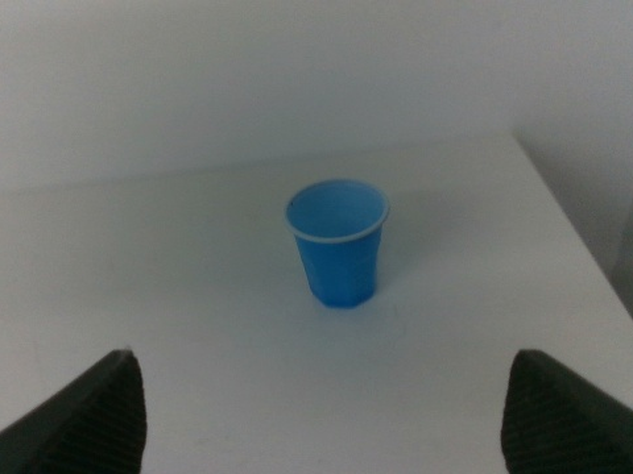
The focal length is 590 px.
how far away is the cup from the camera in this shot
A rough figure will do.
around 39 centimeters
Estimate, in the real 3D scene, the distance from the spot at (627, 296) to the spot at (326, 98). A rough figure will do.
around 43 centimeters
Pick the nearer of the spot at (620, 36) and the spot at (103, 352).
the spot at (103, 352)
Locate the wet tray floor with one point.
I can't tell, because I don't see any wet tray floor.
